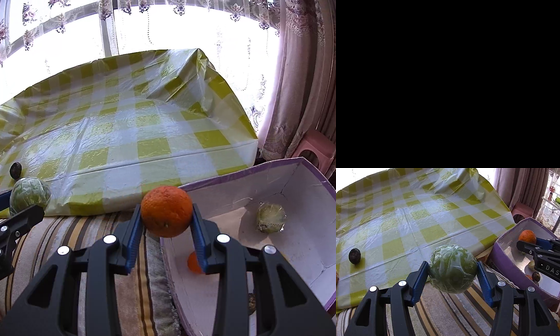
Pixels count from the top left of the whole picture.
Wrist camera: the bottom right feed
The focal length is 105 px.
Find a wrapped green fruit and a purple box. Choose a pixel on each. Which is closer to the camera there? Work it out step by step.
Wrapped green fruit: at (452, 269), depth ≈ 9.1 cm
Purple box: at (503, 260), depth ≈ 22.2 cm
Comparison: 9.1 < 22.2
Answer: wrapped green fruit
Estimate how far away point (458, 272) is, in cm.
9.0
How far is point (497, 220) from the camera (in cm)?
33.1
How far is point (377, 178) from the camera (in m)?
0.43
